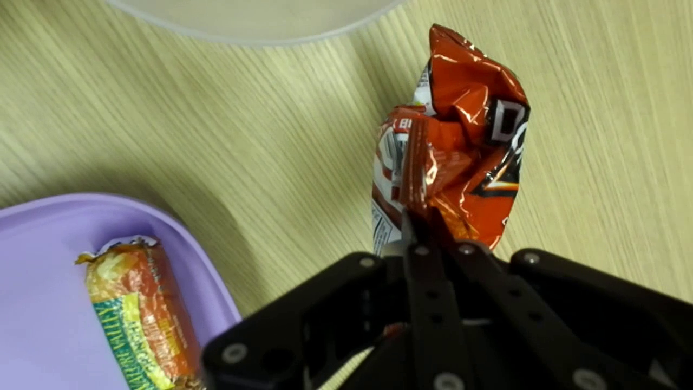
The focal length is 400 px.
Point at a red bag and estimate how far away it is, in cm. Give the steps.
Location: (460, 124)
Opposite edges: (379, 134), (521, 155)
Apparent span = √((521 − 379)² + (155 − 134)²) = 144 px
Actual span ≈ 6.0 cm
Distance = focal length × actual span ÷ apparent span = 400 × 6.0 ÷ 144 = 16.7 cm
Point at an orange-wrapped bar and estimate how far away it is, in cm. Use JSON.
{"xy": [143, 314], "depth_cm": 22.4}
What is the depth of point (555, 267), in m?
0.117
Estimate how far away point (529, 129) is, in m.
0.301
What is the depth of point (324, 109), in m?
0.251
